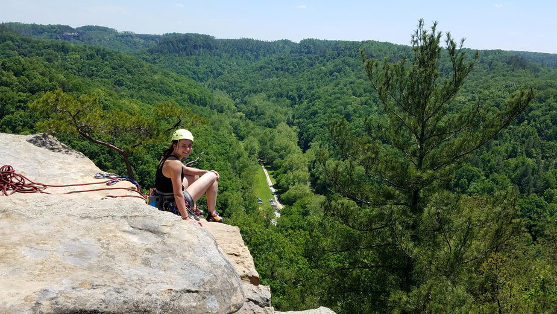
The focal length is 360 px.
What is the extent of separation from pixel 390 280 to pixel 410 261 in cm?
84

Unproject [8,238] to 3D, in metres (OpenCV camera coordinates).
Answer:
(-2.63, 0.79, 3.47)

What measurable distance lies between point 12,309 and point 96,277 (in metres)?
0.64

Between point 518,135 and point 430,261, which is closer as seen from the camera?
point 430,261

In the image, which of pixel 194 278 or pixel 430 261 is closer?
pixel 194 278

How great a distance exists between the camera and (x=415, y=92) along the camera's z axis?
9.45 metres

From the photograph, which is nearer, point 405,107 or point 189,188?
point 189,188

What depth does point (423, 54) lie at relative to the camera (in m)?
9.50

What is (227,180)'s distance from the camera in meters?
49.8

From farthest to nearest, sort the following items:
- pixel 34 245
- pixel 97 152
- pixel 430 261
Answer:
pixel 97 152 > pixel 430 261 > pixel 34 245

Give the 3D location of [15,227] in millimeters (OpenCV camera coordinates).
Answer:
(-2707, 733, 3685)

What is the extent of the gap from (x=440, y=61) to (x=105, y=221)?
8.88m

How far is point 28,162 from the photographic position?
7010 mm

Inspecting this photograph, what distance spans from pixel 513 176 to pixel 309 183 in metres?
35.3

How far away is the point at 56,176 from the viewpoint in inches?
274

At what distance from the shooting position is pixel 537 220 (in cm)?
4197

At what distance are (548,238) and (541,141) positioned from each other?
77058 mm

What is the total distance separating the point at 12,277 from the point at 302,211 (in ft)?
141

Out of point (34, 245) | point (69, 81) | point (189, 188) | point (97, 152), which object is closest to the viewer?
point (34, 245)

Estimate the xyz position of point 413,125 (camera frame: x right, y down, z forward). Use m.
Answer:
(3.63, -0.83, 9.55)

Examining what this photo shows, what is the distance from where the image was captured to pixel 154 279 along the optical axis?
132 inches

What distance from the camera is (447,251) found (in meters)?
7.96

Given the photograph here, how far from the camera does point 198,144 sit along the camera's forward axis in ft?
177
